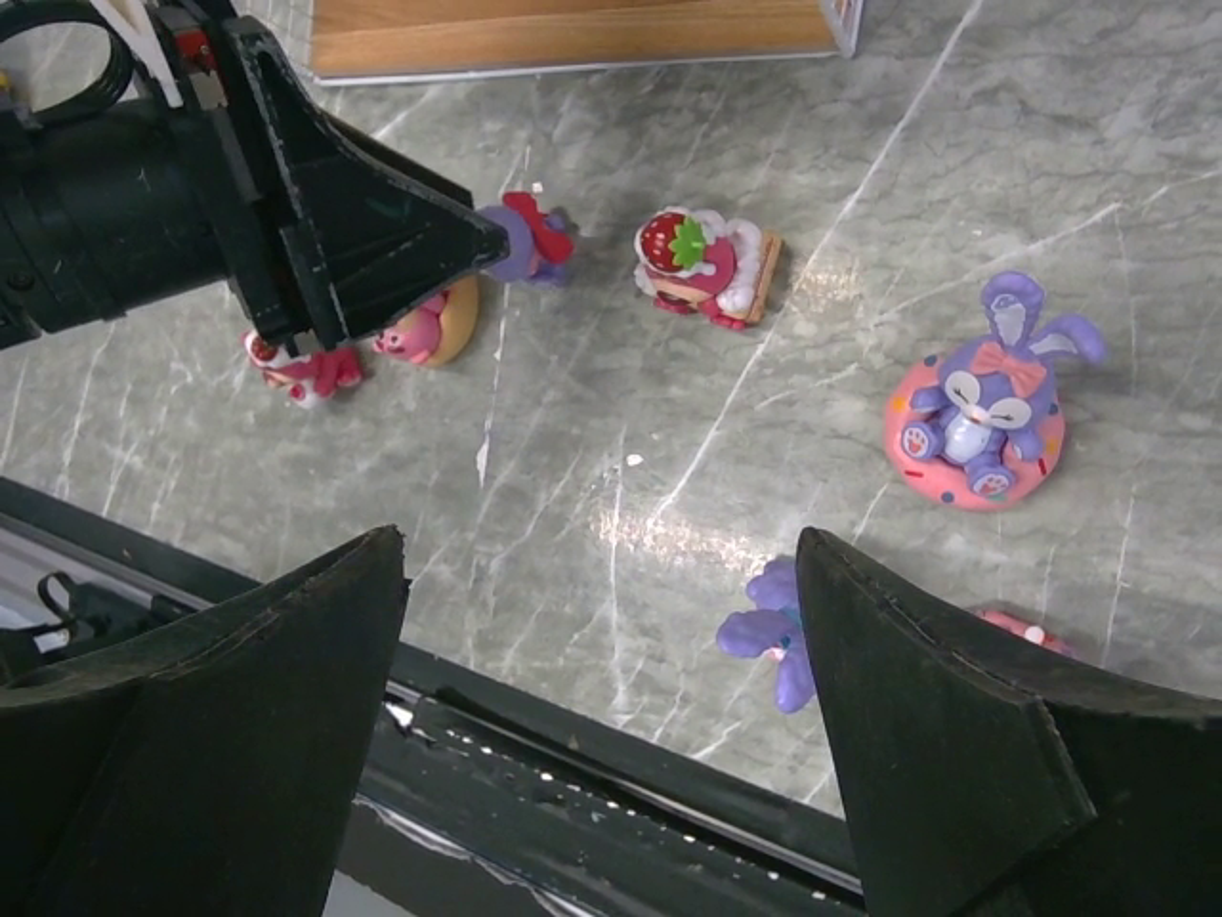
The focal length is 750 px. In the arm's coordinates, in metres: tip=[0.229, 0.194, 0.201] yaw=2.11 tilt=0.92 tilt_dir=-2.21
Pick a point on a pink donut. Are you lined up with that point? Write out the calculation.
Pink donut: at (978, 421)
Spot straight below the gripper: (823, 478)
Error right in the image ≈ 0.061 m
Error up in the image ≈ 0.024 m
Image right, in the arm's axes = (cos(yaw), sin(yaw)) = (cos(2.11), sin(2.11)) = (-0.513, 0.858)
Image up, in the arm's axes = (-sin(yaw), cos(yaw)) = (-0.858, -0.513)
Move = error right * image right + error up * image up = 0.061 * (-0.513, 0.858) + 0.024 * (-0.858, -0.513) = (-0.052, 0.040) m
New position = tip + move = (0.229, 0.194) + (-0.052, 0.040) = (0.177, 0.234) m
Length of the move = sqrt((-0.052)^2 + 0.040^2) = 0.066 m
Lined up (within 0.02 m)? 0.066 >= 0.02, so no
